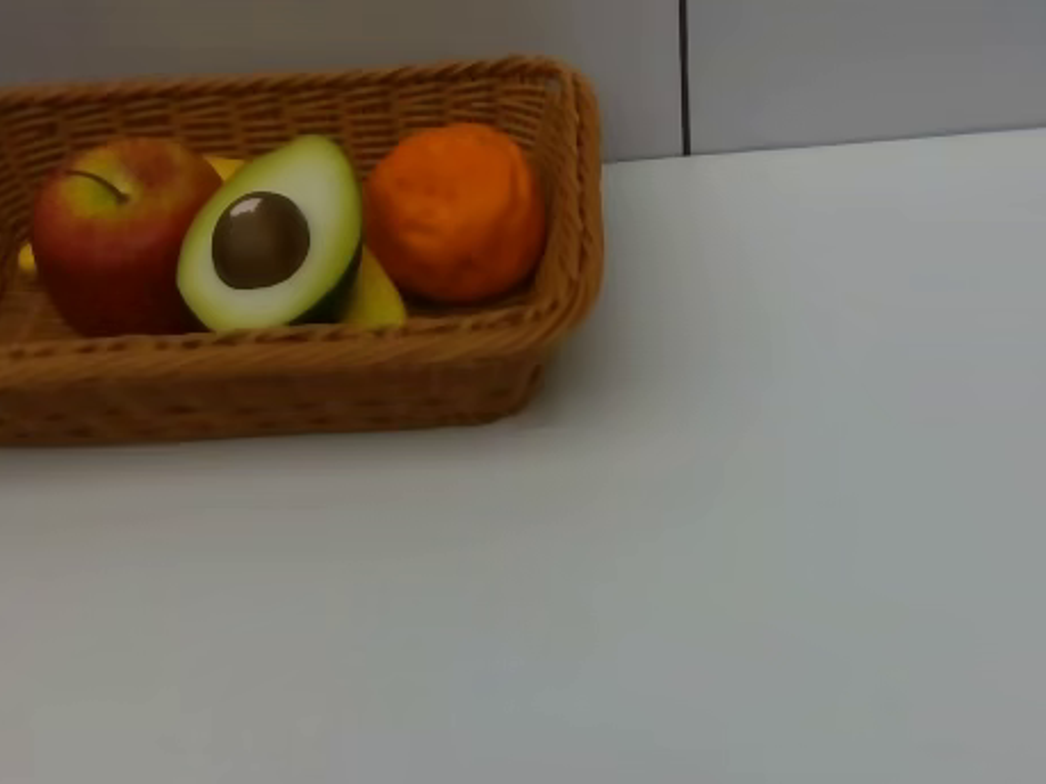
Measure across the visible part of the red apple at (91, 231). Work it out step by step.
Real span: about 5.6 cm
Edges: (33, 221), (181, 247)
Apparent span = sqrt((181 - 33)^2 + (247 - 221)^2) = 150 px
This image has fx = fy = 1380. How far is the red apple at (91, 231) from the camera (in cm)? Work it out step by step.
Depth = focal length * real span / apparent span = 1380 * 5.6 / 150 = 51.5 cm
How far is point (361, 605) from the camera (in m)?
0.50
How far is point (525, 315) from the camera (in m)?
0.50
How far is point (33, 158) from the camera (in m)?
0.64
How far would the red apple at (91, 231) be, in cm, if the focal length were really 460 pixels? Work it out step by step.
Depth = focal length * real span / apparent span = 460 * 5.6 / 150 = 17.2 cm
